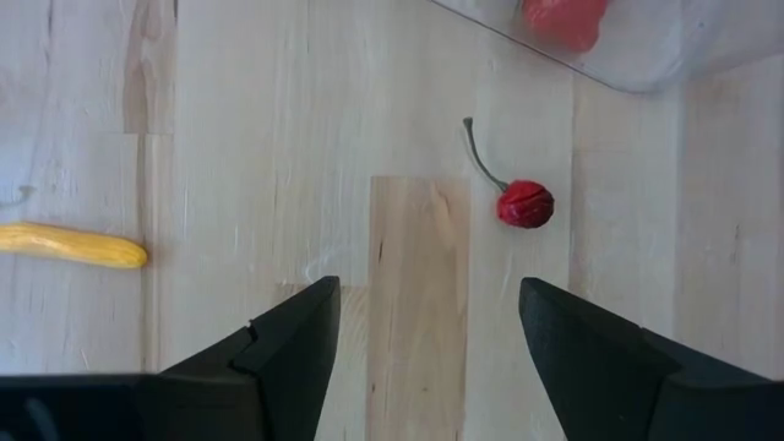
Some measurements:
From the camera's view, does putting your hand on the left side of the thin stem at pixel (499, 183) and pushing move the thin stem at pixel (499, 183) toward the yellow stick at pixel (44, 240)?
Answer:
no
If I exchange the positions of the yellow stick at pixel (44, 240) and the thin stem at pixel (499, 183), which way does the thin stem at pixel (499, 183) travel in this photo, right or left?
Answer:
left
